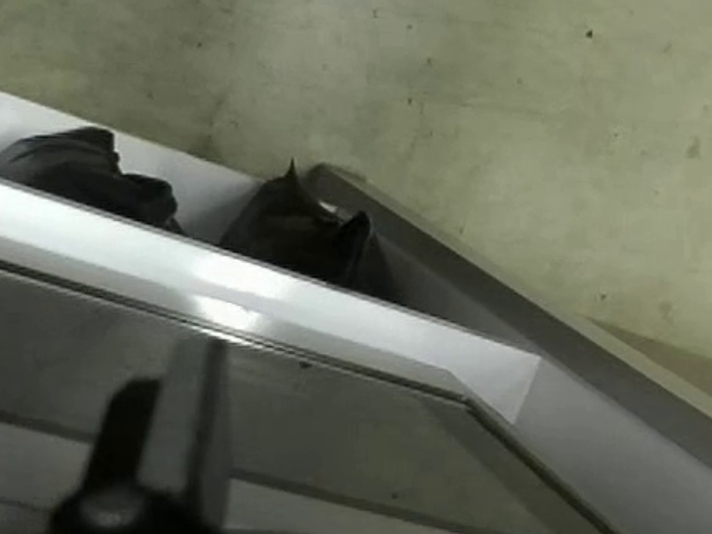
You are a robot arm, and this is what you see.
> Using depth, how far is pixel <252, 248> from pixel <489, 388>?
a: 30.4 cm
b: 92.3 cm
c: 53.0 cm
a
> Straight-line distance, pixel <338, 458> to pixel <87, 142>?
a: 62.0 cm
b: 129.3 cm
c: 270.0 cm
a
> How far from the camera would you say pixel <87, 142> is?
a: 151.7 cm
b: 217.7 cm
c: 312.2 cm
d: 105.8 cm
d
